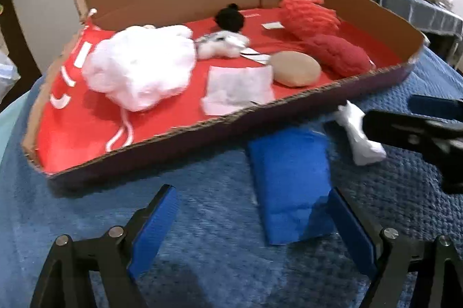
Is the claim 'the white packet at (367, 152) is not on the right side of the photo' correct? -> no
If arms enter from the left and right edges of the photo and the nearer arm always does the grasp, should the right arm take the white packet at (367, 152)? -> yes
